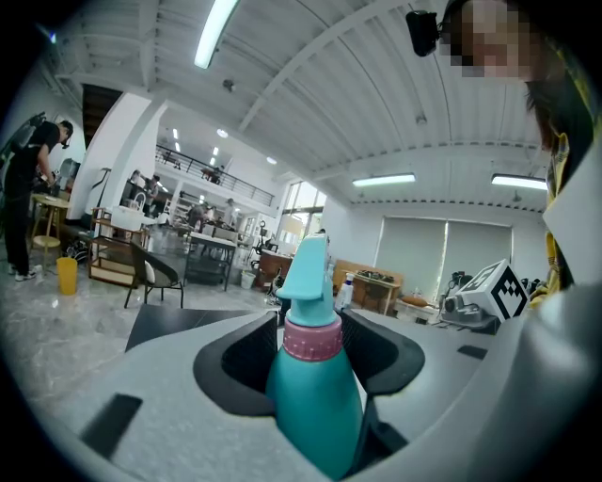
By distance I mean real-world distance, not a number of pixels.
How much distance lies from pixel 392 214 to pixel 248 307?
13.478 feet

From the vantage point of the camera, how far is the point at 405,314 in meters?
2.408

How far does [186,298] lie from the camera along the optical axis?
1386mm

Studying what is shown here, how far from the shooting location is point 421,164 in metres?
1.857

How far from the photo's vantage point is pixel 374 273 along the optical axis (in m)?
3.186

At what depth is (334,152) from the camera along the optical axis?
2401mm

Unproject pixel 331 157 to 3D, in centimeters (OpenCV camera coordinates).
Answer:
(53.0, -167.3, 258.2)

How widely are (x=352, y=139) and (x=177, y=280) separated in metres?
2.897

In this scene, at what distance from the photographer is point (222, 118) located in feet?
5.737

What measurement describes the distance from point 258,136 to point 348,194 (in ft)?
9.412

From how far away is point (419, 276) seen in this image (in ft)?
9.750

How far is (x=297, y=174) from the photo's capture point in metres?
3.125

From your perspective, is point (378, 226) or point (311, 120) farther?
point (378, 226)

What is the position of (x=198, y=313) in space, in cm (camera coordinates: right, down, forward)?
(-26.7, 18.0, 28.4)

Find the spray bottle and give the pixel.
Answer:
(315, 396)

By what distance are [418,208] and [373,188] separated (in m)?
1.335

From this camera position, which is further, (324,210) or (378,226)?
(324,210)

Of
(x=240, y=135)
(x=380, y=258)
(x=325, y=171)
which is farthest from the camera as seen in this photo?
(x=380, y=258)
